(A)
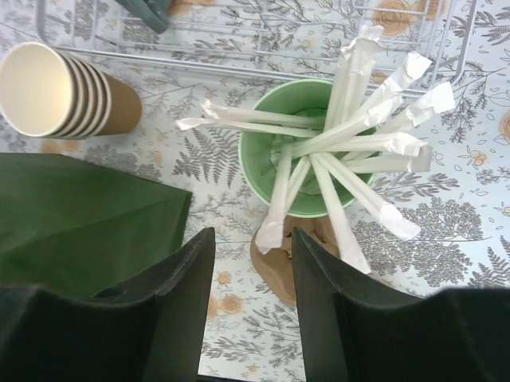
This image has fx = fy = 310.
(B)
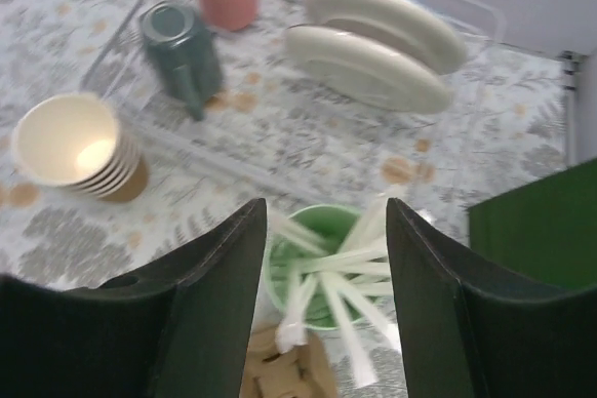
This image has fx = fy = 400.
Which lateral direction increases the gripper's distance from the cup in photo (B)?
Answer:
right
